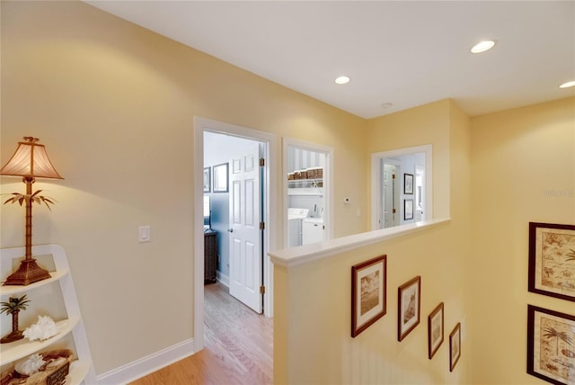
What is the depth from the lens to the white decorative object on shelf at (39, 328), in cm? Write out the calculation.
Opposite edges: (51, 318), (29, 340)
Actual size across the view ≈ 17.7 cm
Apparent size = √((51 − 29)² + (340 − 318)²) = 31 px
Focal length ≈ 230 px
Depth = focal length × actual size / apparent size = 230 × 17.7 / 31 = 131.3 cm
